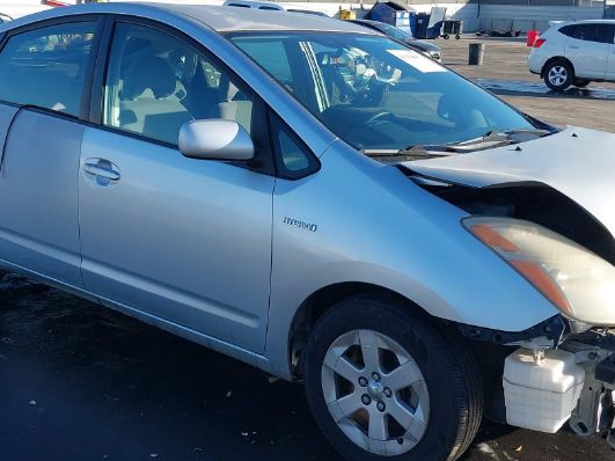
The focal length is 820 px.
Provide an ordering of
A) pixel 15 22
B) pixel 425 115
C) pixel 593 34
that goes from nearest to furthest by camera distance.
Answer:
pixel 425 115
pixel 15 22
pixel 593 34

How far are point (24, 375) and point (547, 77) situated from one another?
17448 millimetres

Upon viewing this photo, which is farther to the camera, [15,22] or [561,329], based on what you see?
[15,22]

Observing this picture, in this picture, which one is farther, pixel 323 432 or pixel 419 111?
pixel 419 111

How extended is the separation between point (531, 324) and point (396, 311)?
50 cm

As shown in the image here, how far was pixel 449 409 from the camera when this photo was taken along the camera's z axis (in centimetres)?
295

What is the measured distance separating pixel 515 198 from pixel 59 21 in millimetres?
2675

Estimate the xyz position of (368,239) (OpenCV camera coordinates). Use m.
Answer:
(0.23, 0.03, 3.04)

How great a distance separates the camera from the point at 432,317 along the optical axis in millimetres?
2984

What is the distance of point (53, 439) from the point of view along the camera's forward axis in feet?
11.7

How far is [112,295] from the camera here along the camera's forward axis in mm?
4106

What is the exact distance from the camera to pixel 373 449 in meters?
3.24

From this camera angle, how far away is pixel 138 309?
13.2 feet

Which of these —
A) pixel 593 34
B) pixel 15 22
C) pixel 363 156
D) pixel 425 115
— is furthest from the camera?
pixel 593 34

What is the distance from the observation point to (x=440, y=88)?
4.36 meters

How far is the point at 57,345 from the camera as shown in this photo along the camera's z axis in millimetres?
4545

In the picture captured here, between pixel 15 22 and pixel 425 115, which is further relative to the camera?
pixel 15 22

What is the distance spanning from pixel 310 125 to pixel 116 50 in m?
1.29

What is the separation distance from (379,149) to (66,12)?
2034 millimetres

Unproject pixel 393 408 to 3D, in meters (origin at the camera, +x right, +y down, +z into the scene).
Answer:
(0.33, 0.68, 3.14)

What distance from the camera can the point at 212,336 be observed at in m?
3.70

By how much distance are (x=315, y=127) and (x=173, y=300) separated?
1.07m

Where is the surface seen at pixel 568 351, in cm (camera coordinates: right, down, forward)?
(93, 43, 291)
